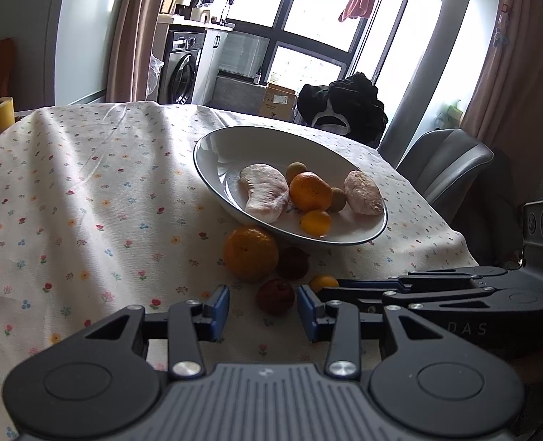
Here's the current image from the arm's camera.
| depth to the point at x=190, y=247 | 19.8 centimetres |
| the point at x=231, y=57 camera range | 245.5 centimetres |
| closer one (the point at x=221, y=28, the point at x=81, y=37) | The point at x=81, y=37 |
| camera-to-point at x=67, y=137 distance | 26.1 centimetres |
| the point at x=270, y=319 ↔ the point at x=231, y=57 distance | 295.1 centimetres |
| 3D distance between the point at x=67, y=137 and the point at x=81, y=37 | 72.2 centimetres |
| the point at x=221, y=28 → the point at x=190, y=247 length | 247.5 centimetres |
| estimated depth of the point at x=270, y=319 | 17.3 centimetres |
